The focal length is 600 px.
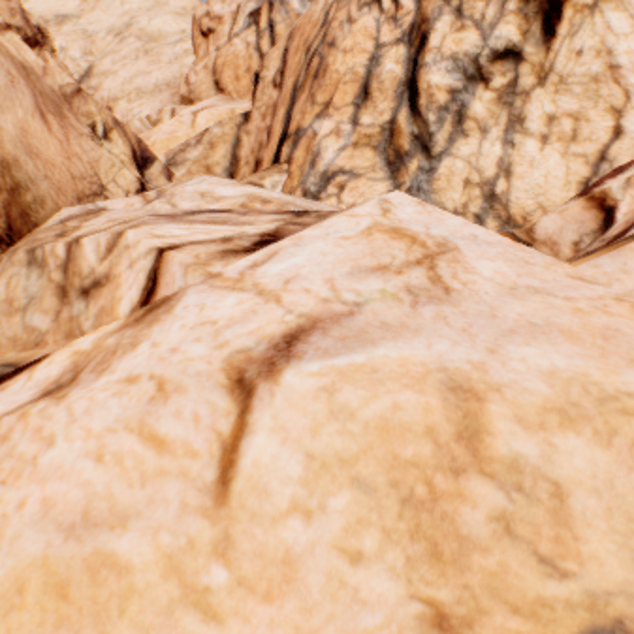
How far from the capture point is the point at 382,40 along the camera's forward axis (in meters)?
16.7

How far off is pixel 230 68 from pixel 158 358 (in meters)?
34.3

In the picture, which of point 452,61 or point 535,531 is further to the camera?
point 452,61

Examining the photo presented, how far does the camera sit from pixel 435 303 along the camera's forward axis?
453cm

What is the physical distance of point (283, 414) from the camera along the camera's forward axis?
3.93 m

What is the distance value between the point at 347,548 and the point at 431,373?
114 cm

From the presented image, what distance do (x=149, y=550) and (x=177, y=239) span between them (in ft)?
10.6

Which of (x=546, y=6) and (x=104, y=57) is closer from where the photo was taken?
(x=546, y=6)

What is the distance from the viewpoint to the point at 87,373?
5.04 metres

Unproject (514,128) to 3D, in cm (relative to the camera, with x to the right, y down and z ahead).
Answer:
(500, -476, 1428)

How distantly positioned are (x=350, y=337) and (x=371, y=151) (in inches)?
508

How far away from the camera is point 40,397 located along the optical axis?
496 cm

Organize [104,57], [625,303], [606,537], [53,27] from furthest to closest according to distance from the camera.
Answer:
[53,27] > [104,57] > [625,303] > [606,537]

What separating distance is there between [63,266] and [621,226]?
6.27 meters

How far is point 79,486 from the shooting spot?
4012mm

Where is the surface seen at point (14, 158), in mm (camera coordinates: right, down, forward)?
(-4710, -2543, 9942)

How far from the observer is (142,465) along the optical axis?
13.0 feet

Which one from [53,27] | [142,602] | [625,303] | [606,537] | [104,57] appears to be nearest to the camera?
[606,537]

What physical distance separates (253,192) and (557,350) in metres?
6.52

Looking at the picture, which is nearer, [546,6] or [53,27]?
[546,6]

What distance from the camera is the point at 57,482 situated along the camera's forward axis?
412 cm

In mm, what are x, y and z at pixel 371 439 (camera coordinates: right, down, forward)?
(346, 718, 3761)

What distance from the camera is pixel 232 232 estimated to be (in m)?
6.46
